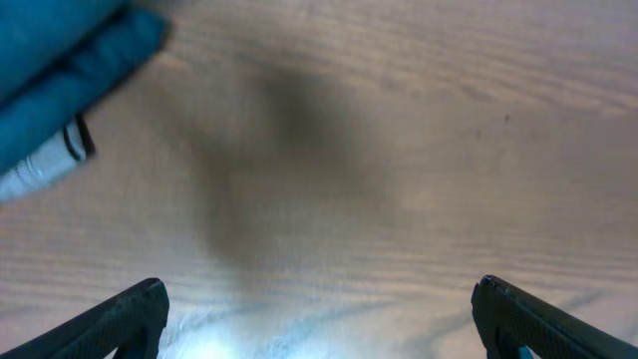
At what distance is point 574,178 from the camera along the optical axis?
311mm

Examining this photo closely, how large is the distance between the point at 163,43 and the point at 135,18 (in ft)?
0.147

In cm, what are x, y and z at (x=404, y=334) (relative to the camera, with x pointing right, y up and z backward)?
(6.4, -11.9, -24.9)

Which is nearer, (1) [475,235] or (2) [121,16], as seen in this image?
(2) [121,16]

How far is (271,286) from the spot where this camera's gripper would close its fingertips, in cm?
15.2

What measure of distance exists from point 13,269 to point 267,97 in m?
0.208

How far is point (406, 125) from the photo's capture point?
11.23 inches

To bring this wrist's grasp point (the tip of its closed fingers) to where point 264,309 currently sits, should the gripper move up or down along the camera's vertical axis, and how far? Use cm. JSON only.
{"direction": "down", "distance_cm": 5.9}

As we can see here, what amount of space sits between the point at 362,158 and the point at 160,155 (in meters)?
0.156

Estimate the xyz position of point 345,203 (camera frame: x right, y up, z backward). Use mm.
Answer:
(19, -19, -260)

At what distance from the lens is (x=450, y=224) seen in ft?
0.901

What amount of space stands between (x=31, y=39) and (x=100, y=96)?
0.256 feet

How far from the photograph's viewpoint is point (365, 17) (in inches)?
11.80

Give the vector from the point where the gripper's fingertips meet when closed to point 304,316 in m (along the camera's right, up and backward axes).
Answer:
(-0.011, -0.066, -0.142)

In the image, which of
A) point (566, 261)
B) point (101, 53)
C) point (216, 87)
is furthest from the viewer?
point (566, 261)

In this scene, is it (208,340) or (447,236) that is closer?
(208,340)

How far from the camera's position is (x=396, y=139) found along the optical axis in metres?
0.281

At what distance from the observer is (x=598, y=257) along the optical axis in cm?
29.8

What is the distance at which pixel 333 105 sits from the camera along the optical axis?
10.83 inches

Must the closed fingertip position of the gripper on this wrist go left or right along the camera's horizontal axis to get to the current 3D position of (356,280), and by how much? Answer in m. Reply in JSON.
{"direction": "right", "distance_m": 0.028}

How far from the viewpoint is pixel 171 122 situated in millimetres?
246

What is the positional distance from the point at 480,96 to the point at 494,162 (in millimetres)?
65

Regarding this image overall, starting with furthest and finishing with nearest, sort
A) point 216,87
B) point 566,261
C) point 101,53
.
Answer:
point 566,261, point 216,87, point 101,53

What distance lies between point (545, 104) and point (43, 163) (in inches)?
16.77

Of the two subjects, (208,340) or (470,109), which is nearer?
(208,340)

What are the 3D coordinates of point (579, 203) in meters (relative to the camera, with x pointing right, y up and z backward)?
(0.247, -0.023, -0.306)

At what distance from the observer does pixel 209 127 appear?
0.823 ft
